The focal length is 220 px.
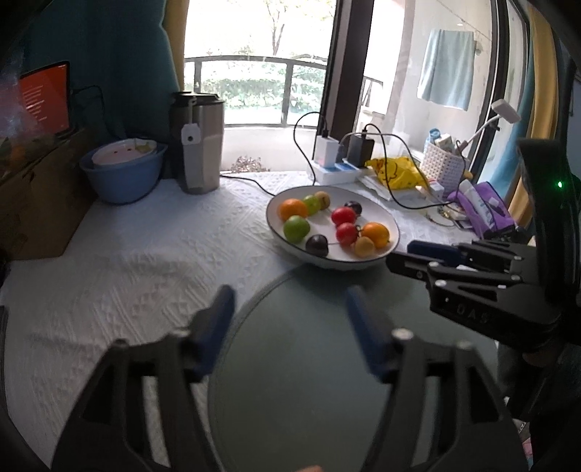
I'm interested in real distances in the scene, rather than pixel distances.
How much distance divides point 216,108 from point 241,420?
0.358 metres

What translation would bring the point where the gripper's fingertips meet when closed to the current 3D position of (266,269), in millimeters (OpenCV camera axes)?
(-24, 3, 108)

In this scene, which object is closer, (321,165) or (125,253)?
(125,253)

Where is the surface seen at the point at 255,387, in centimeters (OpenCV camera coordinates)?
(-2.5, 11.6, 13.7)

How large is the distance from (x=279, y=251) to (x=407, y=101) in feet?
7.663

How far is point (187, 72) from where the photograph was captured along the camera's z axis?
125.7 centimetres

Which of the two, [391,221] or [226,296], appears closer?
[226,296]

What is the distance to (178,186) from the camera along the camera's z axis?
357mm

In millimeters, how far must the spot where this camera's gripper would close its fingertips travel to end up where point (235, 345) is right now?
80

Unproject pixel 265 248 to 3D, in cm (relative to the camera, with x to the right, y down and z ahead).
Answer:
(-2.7, 1.7, 26.4)

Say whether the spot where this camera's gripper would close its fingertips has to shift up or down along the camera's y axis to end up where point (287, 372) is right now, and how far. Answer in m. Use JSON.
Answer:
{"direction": "down", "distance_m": 0.074}

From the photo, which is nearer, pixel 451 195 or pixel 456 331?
pixel 456 331

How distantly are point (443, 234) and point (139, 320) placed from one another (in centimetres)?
45.7

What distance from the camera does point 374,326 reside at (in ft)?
0.262

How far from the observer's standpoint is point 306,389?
0.140 m

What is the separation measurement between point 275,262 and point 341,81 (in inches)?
17.08

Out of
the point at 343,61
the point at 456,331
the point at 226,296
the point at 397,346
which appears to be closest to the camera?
the point at 397,346

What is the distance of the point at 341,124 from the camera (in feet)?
1.562

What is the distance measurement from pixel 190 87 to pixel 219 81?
236mm

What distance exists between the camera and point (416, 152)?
193.4 centimetres

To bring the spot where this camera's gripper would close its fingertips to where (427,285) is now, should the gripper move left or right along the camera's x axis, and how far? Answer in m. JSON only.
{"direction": "right", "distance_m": 0.094}

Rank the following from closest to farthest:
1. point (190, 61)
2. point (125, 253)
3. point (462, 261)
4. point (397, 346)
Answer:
point (397, 346)
point (462, 261)
point (125, 253)
point (190, 61)

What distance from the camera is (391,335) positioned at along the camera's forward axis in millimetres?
73

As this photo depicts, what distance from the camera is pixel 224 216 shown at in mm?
304

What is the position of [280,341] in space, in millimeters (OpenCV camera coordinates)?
(-7, 90, 172)

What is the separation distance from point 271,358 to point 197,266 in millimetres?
126

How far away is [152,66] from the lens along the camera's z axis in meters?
0.209
